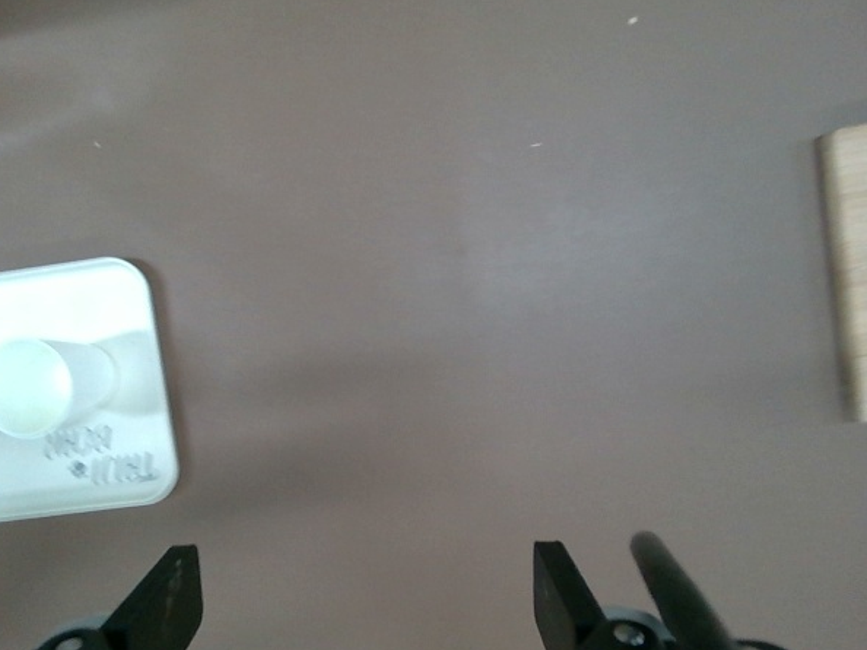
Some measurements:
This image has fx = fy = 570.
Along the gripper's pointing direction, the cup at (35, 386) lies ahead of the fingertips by 11.3 in.
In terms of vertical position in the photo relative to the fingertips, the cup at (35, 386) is further up.
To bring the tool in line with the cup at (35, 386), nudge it left.
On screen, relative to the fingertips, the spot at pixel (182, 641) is lower.
